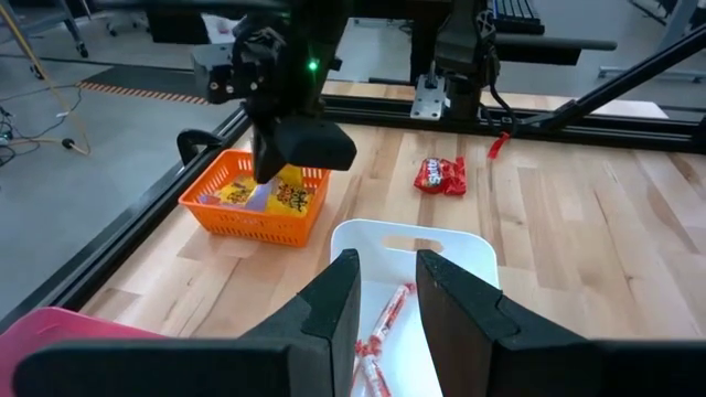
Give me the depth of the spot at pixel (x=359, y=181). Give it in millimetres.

502 millimetres

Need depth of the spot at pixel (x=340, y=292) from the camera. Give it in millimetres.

76 millimetres

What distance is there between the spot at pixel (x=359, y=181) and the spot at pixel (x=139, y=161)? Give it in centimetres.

207.2 centimetres

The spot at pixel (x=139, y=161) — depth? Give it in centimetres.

210.8 centimetres

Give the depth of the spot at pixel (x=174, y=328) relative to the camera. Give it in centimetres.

33.6 centimetres

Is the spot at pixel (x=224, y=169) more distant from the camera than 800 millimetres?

no

